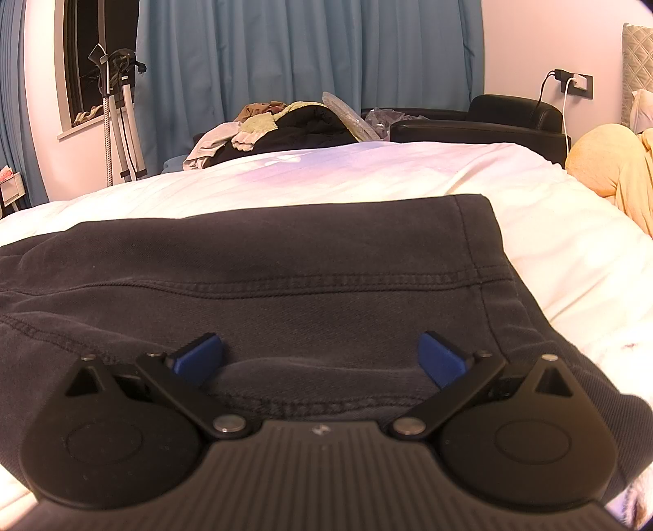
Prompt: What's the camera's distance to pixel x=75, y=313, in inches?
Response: Somewhere near 6 in.

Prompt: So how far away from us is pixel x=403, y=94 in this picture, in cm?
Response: Looks like 130 cm.

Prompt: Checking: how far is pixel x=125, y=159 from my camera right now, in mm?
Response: 1122 mm from the camera.

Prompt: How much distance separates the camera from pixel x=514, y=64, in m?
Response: 0.95 m, roughly.

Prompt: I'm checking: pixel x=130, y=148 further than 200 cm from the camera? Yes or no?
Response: no

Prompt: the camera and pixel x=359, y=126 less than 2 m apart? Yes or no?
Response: yes

